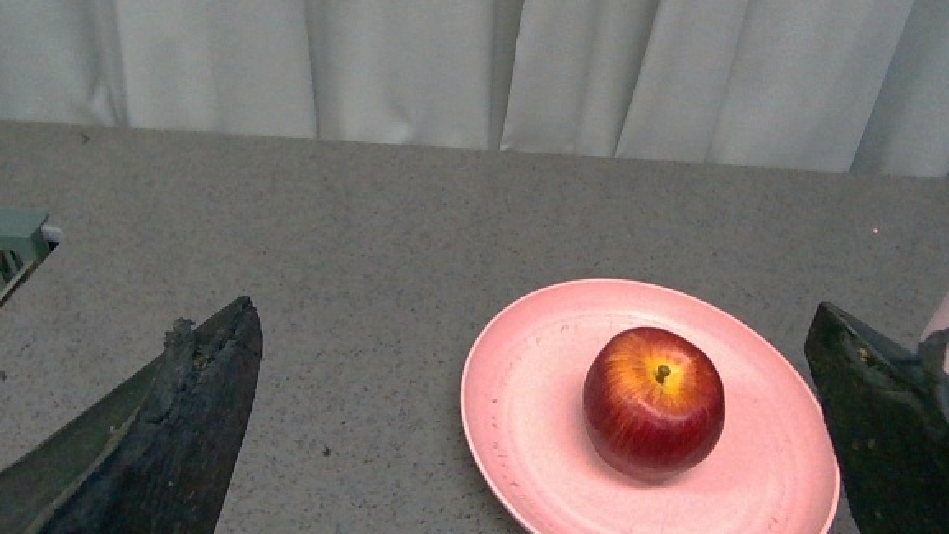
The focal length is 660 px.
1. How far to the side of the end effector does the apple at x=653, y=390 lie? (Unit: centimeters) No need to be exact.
right by 9 centimeters
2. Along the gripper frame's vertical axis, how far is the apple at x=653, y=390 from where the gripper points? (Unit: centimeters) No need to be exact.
down by 20 centimeters
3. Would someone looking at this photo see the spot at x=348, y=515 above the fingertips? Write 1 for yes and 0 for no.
0
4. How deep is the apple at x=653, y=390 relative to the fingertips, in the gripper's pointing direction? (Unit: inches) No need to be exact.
7 inches
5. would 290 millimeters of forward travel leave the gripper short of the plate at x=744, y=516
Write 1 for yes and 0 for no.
0
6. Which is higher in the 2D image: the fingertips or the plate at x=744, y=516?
the fingertips
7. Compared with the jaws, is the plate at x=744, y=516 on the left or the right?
right
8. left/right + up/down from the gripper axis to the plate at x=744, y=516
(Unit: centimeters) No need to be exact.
right by 15 centimeters, then down by 27 centimeters
